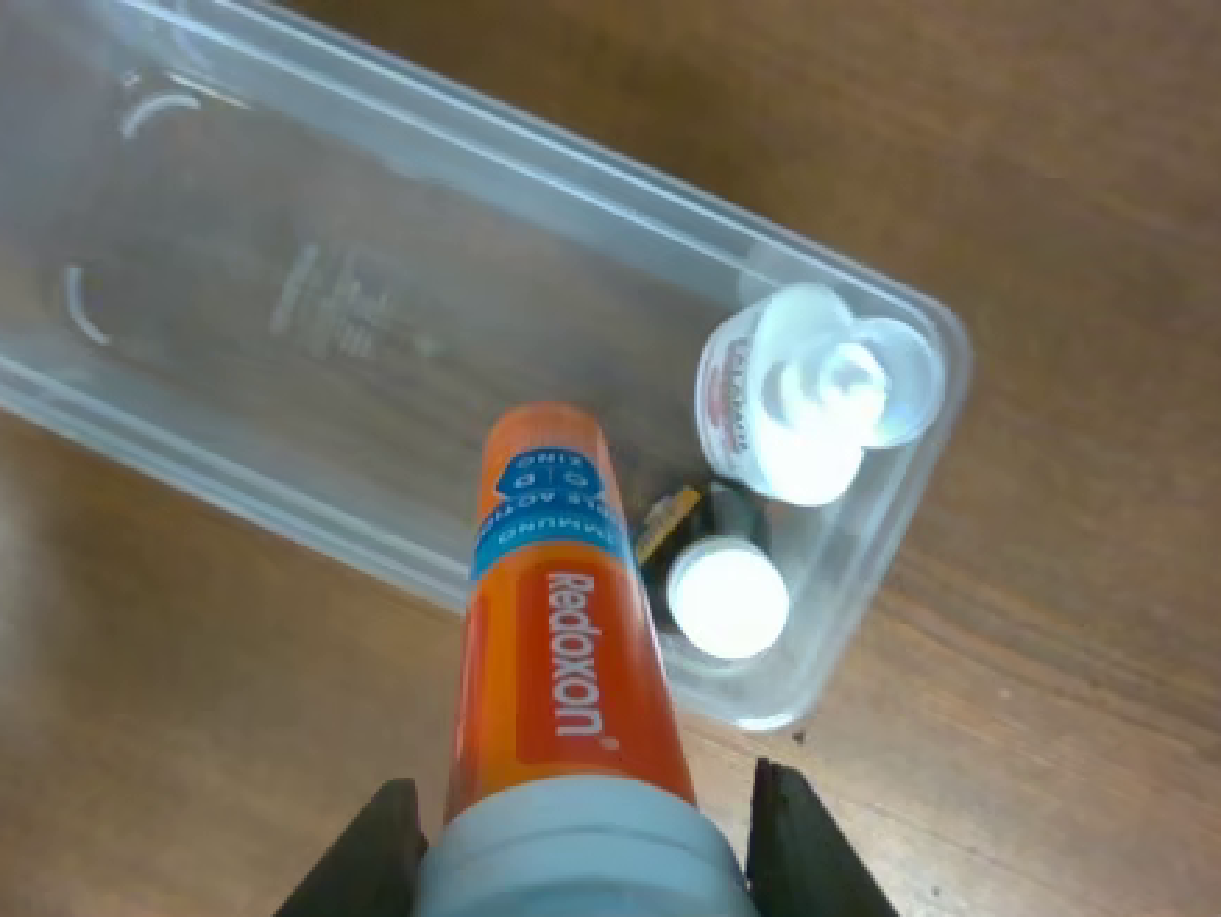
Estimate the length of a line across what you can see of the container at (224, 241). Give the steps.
True size: about 13.3 cm
Opposite edges: (277, 530), (469, 94)
Size in the image = sqrt((469 - 277)^2 + (530 - 94)^2) = 476 px
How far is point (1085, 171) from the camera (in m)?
0.338
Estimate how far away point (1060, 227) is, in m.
0.340
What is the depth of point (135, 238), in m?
0.355
